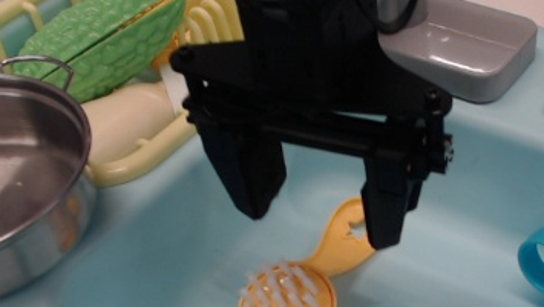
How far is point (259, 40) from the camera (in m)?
0.29
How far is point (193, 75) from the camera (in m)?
0.32
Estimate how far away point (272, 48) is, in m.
0.29
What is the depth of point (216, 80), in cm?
31.9
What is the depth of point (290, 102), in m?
0.31
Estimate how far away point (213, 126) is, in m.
0.33
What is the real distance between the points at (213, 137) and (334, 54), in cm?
6.2
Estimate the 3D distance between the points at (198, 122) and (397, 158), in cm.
7.6
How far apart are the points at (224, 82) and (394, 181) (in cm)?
6.7
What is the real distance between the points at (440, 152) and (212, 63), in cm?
8.5
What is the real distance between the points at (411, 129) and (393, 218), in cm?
3.7
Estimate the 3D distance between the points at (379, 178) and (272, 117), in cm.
4.6
